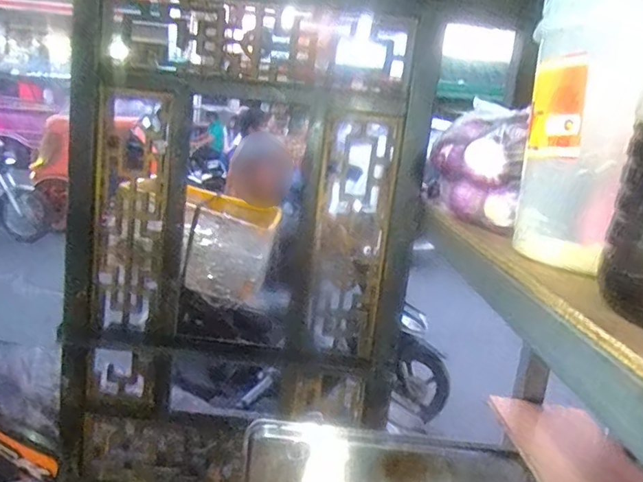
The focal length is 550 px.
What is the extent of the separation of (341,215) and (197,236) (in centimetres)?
176.9

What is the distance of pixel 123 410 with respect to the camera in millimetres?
953

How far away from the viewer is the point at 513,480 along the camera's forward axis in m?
0.963

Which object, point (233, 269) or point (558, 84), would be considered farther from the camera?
point (233, 269)

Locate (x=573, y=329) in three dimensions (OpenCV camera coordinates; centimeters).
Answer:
(15.9, 5.6, 35.8)

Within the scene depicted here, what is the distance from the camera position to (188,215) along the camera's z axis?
8.253ft

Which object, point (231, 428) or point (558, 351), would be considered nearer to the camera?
point (558, 351)

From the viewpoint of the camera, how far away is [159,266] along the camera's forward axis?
3.061 feet

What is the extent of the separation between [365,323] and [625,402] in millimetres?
643

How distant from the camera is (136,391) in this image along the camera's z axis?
37.27 inches

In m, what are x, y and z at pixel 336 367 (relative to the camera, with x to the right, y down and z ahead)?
(0.026, 0.217, 0.940)

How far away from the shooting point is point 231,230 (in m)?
2.667

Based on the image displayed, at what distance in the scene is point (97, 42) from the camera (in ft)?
2.783

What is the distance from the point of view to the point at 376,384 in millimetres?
937

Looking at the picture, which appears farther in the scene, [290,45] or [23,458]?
[23,458]

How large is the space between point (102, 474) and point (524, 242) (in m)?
0.850

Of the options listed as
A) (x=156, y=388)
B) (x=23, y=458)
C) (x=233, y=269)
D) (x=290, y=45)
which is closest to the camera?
(x=290, y=45)

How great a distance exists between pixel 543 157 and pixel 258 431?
0.670m

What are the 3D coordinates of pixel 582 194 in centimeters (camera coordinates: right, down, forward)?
(21.1, -3.8, 45.7)

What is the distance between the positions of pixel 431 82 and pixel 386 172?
153 mm

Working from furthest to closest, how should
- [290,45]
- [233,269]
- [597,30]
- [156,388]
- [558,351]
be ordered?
[233,269]
[156,388]
[290,45]
[597,30]
[558,351]

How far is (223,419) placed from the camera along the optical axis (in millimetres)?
954

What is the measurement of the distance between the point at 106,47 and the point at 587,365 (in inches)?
32.27
